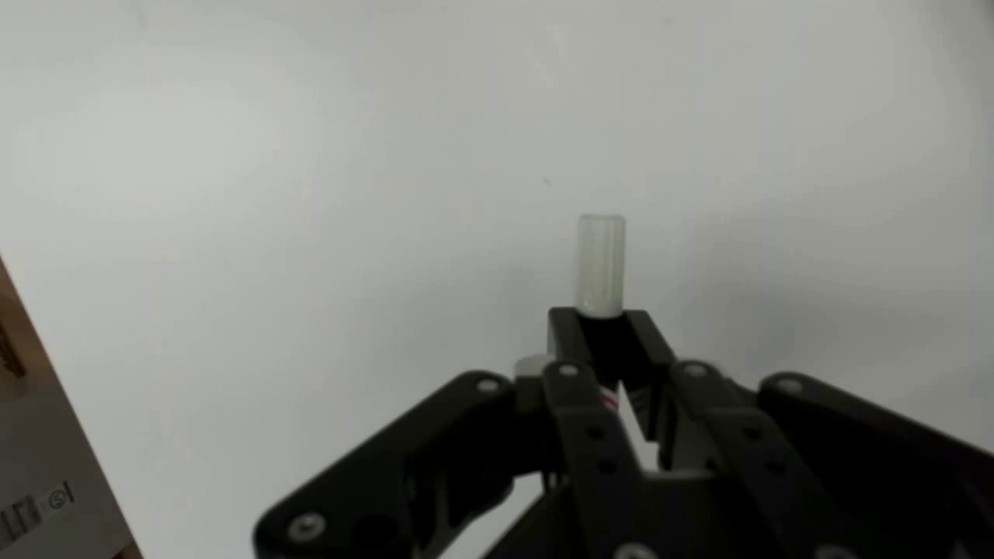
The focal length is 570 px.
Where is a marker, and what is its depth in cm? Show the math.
Position in the image: (600, 266)
Endpoints: (576, 265), (625, 267)
Span in the image = √((625 - 576)² + (267 - 265)²) = 49 px
Physical span ≈ 1.5 cm
Depth = focal length × physical span / span in the image = 570 × 1.5 / 49 = 17.4 cm
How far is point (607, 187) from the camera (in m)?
0.251
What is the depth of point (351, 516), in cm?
8.5
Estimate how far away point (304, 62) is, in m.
0.257
